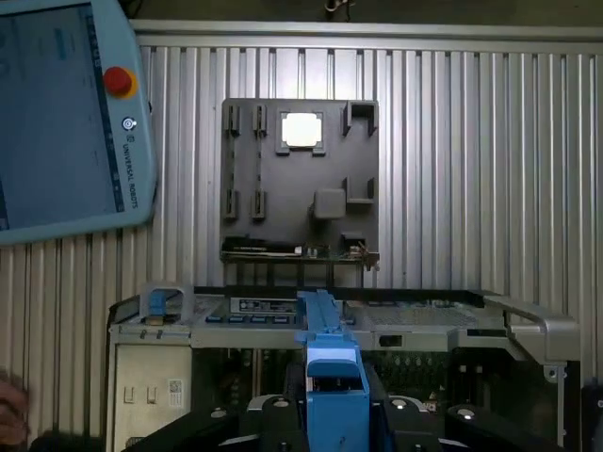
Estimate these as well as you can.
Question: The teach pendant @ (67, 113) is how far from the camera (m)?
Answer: The teach pendant @ (67, 113) lies at roughly 0.455 m from the camera.

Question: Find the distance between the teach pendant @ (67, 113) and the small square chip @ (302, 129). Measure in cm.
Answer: Taking depth into account, the teach pendant @ (67, 113) and the small square chip @ (302, 129) are 29.3 cm apart.

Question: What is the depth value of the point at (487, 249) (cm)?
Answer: The point at (487, 249) sits 48.8 cm from the camera.

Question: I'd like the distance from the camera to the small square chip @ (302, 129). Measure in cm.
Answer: The range from the camera to the small square chip @ (302, 129) is 46.8 cm.

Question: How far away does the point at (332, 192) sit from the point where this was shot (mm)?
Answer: In camera coordinates, the point at (332, 192) has a depth of 346 mm.

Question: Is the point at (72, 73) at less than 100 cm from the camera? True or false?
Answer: true

